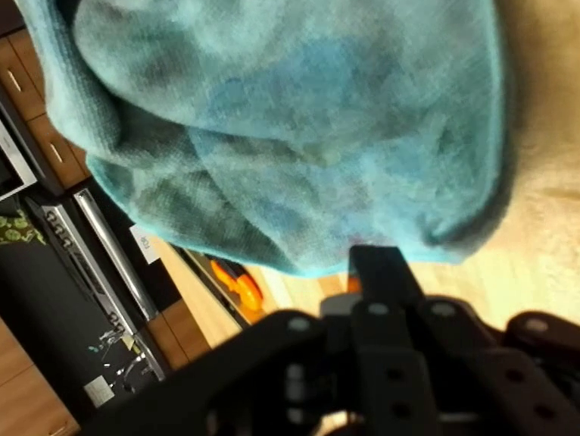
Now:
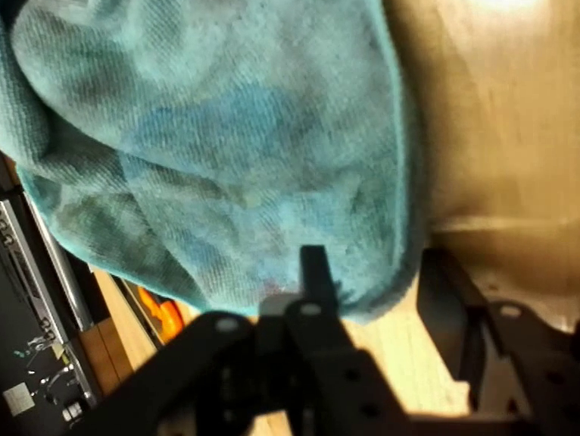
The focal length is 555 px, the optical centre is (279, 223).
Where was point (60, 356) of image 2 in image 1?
[131, 346]
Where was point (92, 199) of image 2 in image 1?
[167, 181]
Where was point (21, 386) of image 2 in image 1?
[99, 379]
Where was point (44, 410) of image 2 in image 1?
[124, 399]
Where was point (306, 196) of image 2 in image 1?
[388, 144]
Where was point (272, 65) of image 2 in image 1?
[339, 16]
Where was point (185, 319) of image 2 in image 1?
[262, 293]
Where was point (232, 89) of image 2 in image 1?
[300, 47]
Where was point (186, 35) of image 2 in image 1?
[246, 1]
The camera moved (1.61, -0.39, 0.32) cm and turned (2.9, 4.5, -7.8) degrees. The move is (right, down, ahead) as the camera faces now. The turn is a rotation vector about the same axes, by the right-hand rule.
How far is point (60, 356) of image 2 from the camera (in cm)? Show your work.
In image 1: (131, 346)
Lens distortion: small
With the camera's turn undone = (131, 346) rotated by (-2.9, -4.5, 7.8) degrees = (63, 354)
Shift in x = 63 − 60 = 3 px, too small to triangulate
Estimated depth ≈ 297.8 cm
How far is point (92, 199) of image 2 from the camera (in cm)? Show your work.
In image 1: (167, 181)
Lens distortion: small
With the camera's turn undone = (167, 181) rotated by (-2.9, -4.5, 7.8) degrees = (126, 191)
Shift in x = 126 − 92 = 34 px
Pixels from centre = 126 − 279 = -153 px
Depth = (focal length × move right − pixels from centre × move ahead) ÷ shift = (555 × 1.61 − (-153) × 0.32) ÷ 34 = (893.55 − (-48.96)) ÷ 34 = 942.51 ÷ 34 = 27.7 cm
